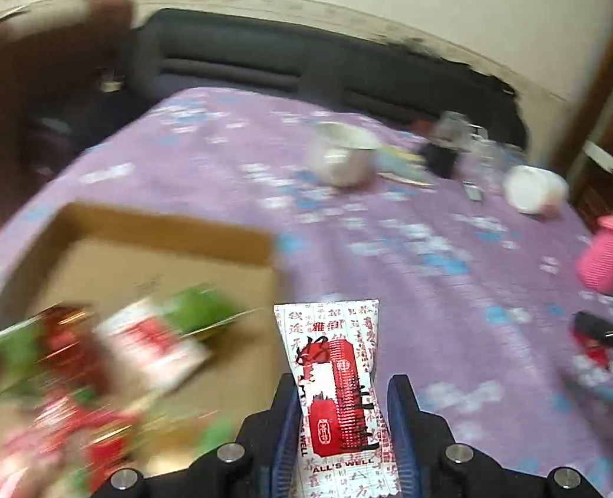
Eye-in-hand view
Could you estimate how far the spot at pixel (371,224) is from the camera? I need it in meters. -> about 0.400 m
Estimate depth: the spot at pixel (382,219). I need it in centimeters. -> about 41.3 cm
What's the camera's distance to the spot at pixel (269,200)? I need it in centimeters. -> about 39.3 cm
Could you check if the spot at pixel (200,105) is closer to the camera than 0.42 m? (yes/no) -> no
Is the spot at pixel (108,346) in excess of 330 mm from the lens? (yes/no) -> no
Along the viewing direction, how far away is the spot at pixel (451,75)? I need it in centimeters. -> about 136.2 cm
